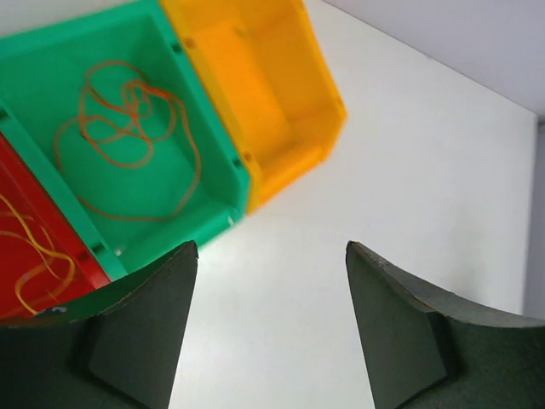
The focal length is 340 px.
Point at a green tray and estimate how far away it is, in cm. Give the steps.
Location: (46, 61)
Edge pixels: (36, 175), (202, 88)
Apparent size = √((202 - 36)² + (175 - 88)²) = 187 px
True size ≈ 11.8 cm
Depth = focal length · true size / apparent size = 340 · 11.8 / 187 = 21.5 cm
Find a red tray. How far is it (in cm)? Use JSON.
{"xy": [21, 189], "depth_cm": 18.4}
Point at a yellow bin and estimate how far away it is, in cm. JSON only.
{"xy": [252, 50], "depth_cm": 33.4}
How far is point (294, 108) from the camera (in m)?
0.346
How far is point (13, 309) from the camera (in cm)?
23.8
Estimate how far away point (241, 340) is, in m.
0.350
